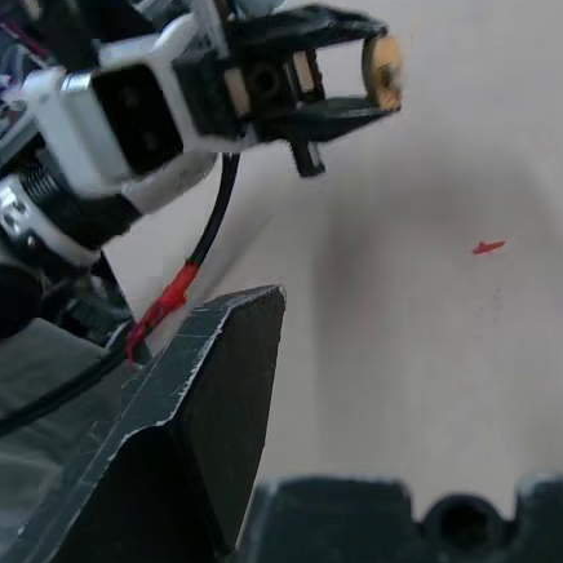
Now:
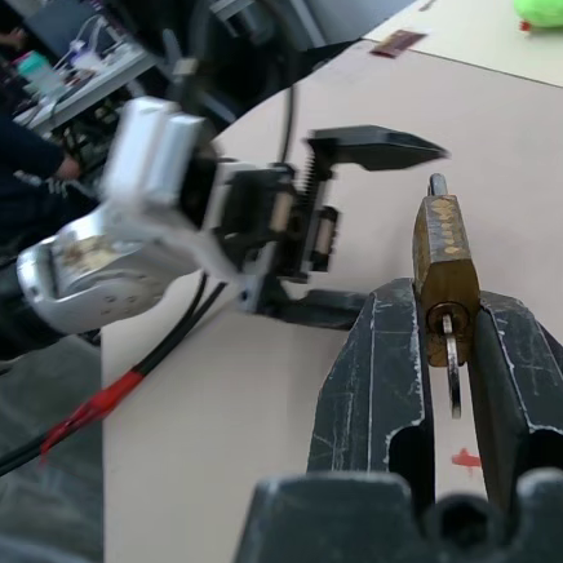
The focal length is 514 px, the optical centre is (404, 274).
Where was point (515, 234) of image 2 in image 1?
[479, 88]
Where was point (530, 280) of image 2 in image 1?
[499, 116]
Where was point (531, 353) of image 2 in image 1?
on the gripper
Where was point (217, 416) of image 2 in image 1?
hidden
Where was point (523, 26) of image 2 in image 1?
out of view
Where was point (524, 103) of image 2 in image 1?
out of view
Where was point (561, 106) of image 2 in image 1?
out of view
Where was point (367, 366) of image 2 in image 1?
on the gripper
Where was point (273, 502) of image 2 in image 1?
on the gripper
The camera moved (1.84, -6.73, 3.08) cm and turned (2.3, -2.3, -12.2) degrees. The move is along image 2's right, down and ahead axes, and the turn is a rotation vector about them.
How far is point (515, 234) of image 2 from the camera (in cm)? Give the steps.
Match in image 1: (479, 88)
Lens distortion: small
Without the rotation = (479, 88) rotated by (-2.3, 2.3, 12.2) degrees = (534, 131)
Shift in y = 131 − 234 = -103 px
Pixels from centre = 131 − 274 = -143 px
Depth = (focal length × move down − pixels from centre × move ahead) ÷ shift = (514 × (-6.73) − (-143) × 3.08) ÷ (-103) = (-3459.22 − (-440.44)) ÷ (-103) = -3018.78 ÷ (-103) = 29.3 cm
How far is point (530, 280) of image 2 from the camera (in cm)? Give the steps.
Match in image 1: (499, 116)
Lens distortion: small
Without the rotation = (499, 116) rotated by (-2.3, 2.3, 12.2) degrees = (548, 162)
Shift in y = 162 − 280 = -118 px
Pixels from centre = 162 − 274 = -112 px
Depth = (focal length × move down − pixels from centre × move ahead) ÷ shift = (514 × (-6.73) − (-112) × 3.08) ÷ (-118) = (-3459.22 − (-344.96)) ÷ (-118) = -3114.26 ÷ (-118) = 26.4 cm
